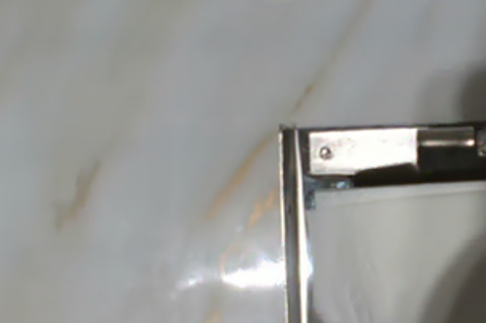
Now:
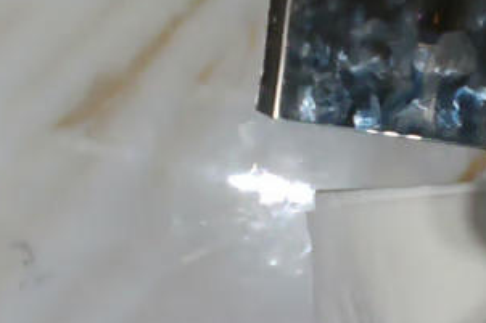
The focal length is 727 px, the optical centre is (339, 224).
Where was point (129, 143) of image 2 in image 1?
out of view
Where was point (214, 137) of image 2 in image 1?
out of view
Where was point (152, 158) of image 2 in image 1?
out of view
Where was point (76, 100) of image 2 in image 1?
out of view
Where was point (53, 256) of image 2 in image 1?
out of view
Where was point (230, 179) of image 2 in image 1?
out of view
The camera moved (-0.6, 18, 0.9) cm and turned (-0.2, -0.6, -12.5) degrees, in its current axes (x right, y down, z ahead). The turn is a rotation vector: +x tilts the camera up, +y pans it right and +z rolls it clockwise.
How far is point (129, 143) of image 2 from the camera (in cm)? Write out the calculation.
Match in image 1: out of view, so can't triangulate
Estimated depth ≈ 30.1 cm
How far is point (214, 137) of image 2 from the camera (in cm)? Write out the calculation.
Match in image 1: out of view, so can't triangulate
Estimated depth ≈ 29.9 cm
